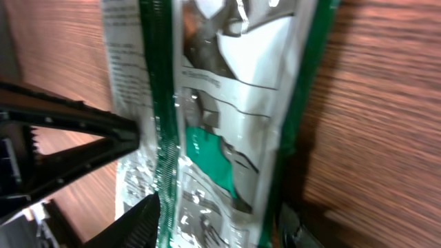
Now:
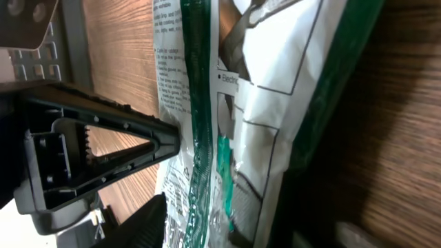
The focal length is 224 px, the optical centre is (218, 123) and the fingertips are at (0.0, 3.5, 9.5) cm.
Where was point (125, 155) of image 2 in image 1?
[81, 153]
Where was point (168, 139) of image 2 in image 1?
[127, 135]
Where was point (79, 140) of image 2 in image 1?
[27, 141]
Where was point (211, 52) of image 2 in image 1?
[173, 50]
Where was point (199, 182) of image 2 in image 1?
[164, 172]
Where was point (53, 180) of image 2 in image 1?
[2, 188]
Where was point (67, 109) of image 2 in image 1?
[12, 112]
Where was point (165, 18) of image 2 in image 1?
[117, 12]
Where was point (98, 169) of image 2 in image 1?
[54, 170]
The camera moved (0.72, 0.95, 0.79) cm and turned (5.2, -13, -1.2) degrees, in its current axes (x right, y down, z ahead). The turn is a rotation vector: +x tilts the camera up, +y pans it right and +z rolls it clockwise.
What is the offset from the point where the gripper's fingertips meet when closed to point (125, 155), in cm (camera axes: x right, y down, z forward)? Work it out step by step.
In image 1: (81, 153)
Lens distortion: small
With the camera's turn undone = (81, 153) rotated by (-5.2, 13, 1.2) degrees = (141, 168)
Shift in x = 141 - 125 = 16 px
Pixels from centre = 141 - 218 = -77 px
Depth = (focal length * move right - pixels from centre * move ahead) / shift = (224 * 0.72 - (-77) * 0.79) / 16 = (161.28 - (-60.83)) / 16 = 222.11 / 16 = 13.9 cm
Right of the camera = (x - centre x) * depth / focal length = (125 - 218) * 13.9 / 224 = -5.8 cm
Down from the camera = (y - centre y) * depth / focal length = (155 - 123) * 13.9 / 224 = 2.0 cm
From the fingertips = (right, down, depth) - fingertips = (-5.8, 2.0, 13.9) - (0.0, 3.5, 9.5) = (-5.8, -1.5, 4.4) cm
Is that point where the fingertips would close? no
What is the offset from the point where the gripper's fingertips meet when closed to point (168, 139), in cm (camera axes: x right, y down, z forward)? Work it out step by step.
In image 1: (127, 135)
Lens distortion: small
With the camera's turn undone = (127, 135) rotated by (-5.2, 13, 1.2) degrees = (181, 153)
Shift in y = 153 - 139 = 14 px
Pixels from centre = 153 - 123 = 30 px
Depth = (focal length * move down - pixels from centre * move ahead) / shift = (224 * 0.95 - 30 * 0.79) / 14 = (212.8 - 23.7) / 14 = 189.1 / 14 = 13.5 cm
Right of the camera = (x - centre x) * depth / focal length = (168 - 218) * 13.5 / 224 = -3.0 cm
Down from the camera = (y - centre y) * depth / focal length = (139 - 123) * 13.5 / 224 = 1.0 cm
From the fingertips = (right, down, depth) - fingertips = (-3.0, 1.0, 13.5) - (0.0, 3.5, 9.5) = (-3.0, -2.5, 4.0) cm
Is that point where the fingertips would close? no
